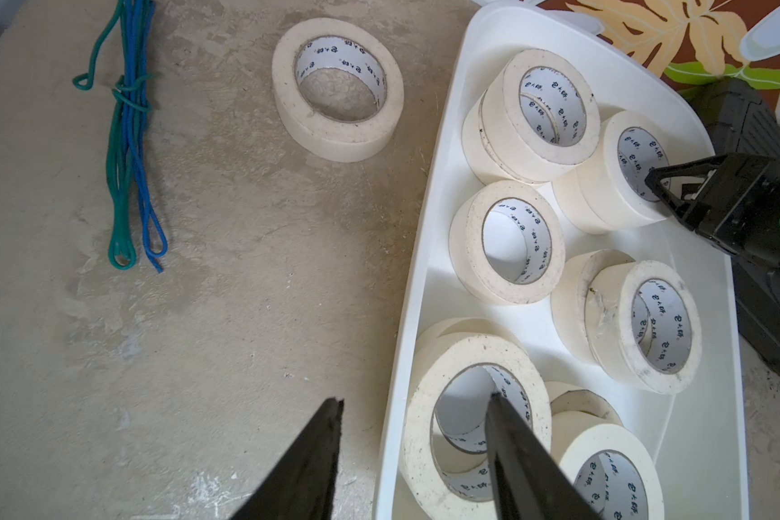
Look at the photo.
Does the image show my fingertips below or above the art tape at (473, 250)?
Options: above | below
below
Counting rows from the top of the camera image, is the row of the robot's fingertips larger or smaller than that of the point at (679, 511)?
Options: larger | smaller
smaller
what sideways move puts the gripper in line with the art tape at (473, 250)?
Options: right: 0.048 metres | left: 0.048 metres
right: 0.048 metres
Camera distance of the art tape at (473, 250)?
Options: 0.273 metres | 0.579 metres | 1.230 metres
0.273 metres
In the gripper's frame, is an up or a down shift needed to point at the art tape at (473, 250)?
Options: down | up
down
